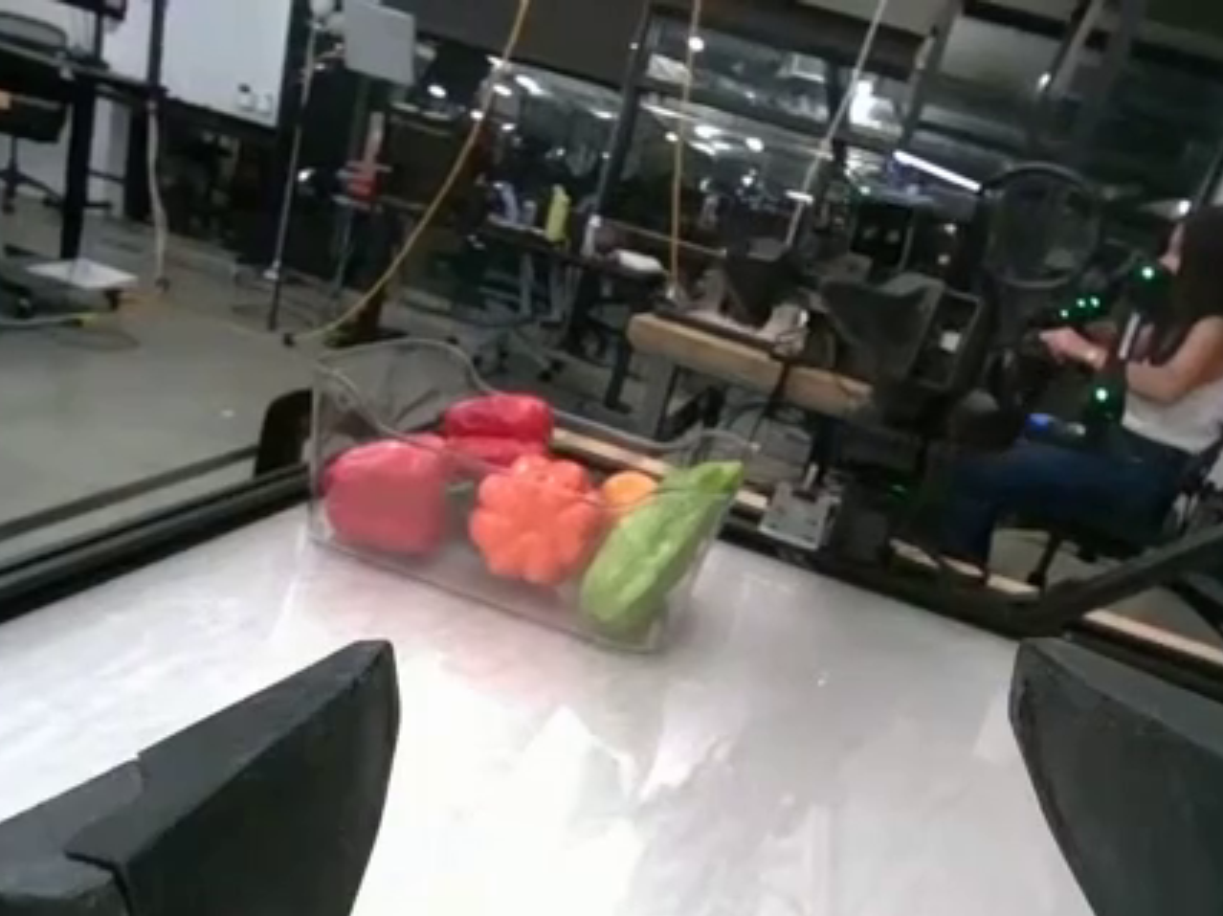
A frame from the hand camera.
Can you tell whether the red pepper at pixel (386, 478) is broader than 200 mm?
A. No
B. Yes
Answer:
A
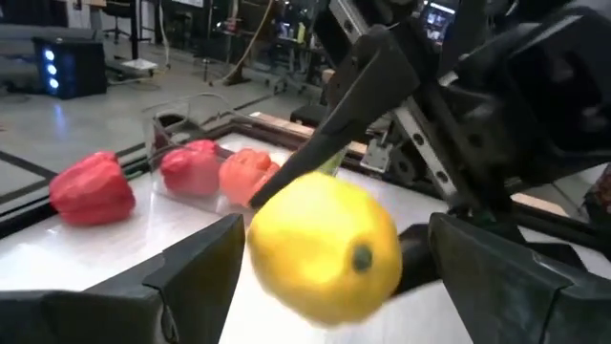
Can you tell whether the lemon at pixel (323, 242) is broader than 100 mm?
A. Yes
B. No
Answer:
B
